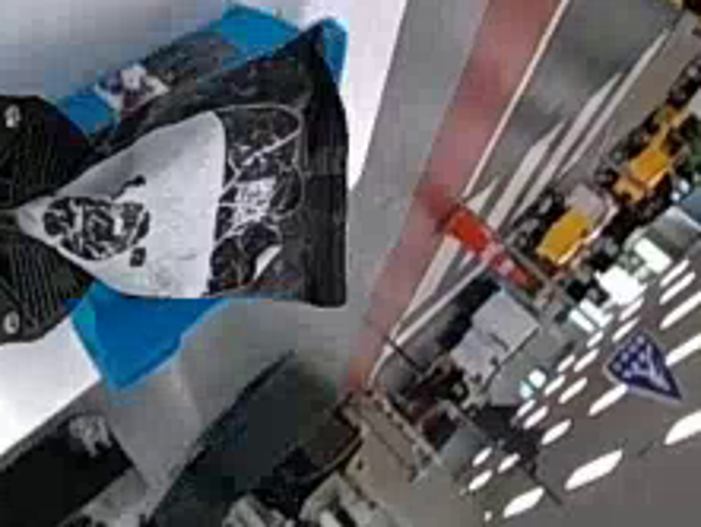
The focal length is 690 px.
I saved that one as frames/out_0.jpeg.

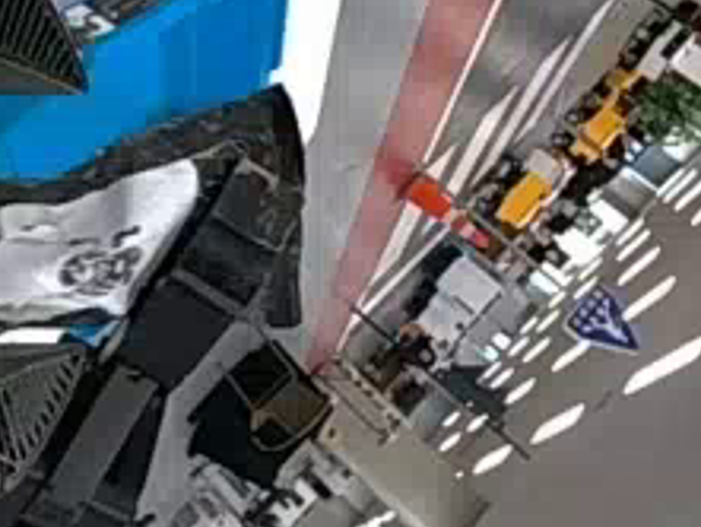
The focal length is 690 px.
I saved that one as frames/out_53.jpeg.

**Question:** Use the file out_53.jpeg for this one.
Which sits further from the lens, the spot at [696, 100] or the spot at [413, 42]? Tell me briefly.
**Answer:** It would be the spot at [696, 100].

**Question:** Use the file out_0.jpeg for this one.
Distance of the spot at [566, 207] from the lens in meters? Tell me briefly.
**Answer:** About 9.43 m from the camera.

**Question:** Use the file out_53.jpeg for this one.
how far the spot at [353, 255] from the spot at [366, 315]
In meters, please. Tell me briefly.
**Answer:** Estimated: 2.11 m.

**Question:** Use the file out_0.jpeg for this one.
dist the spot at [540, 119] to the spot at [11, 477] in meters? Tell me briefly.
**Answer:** Best guess: 4.34 m.

